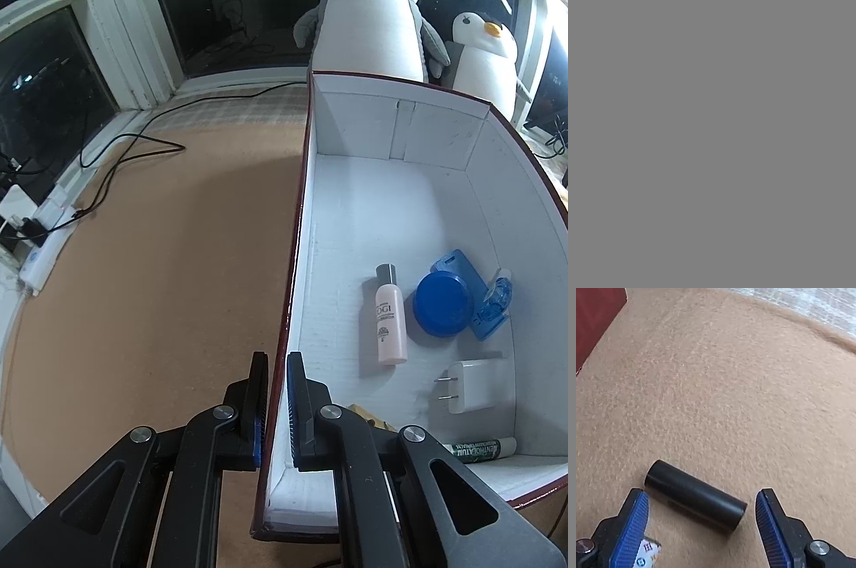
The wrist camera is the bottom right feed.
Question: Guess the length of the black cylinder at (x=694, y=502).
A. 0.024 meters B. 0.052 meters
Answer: B

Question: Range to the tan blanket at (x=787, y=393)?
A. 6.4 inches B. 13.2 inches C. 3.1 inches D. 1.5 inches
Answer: A

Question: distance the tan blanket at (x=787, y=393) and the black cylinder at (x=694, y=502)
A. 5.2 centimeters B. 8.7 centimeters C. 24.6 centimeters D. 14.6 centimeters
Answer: B

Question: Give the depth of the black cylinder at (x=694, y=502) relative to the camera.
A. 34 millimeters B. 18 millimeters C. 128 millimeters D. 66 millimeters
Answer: C

